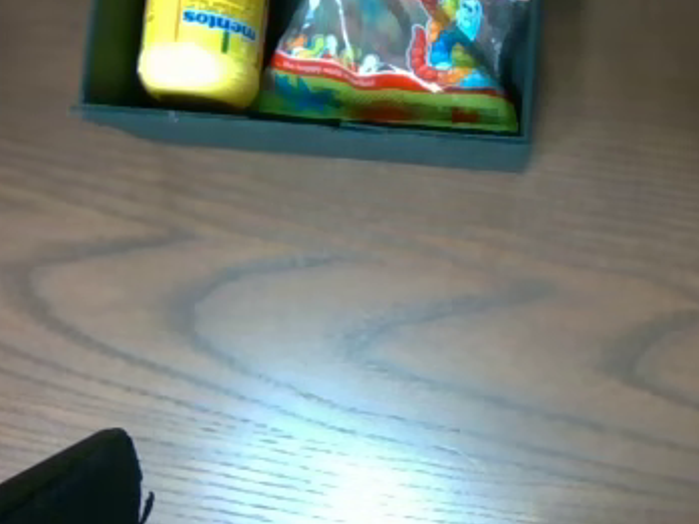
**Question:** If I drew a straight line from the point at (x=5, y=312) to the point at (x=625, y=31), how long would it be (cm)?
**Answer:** approx 37.3 centimeters

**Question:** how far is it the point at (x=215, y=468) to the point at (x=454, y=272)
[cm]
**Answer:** roughly 16.6 centimeters

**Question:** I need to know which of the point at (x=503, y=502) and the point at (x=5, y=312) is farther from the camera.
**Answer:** The point at (x=5, y=312), I'd say.

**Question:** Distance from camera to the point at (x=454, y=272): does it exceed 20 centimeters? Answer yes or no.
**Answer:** yes

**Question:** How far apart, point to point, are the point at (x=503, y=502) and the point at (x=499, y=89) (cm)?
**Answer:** 21.0 centimeters

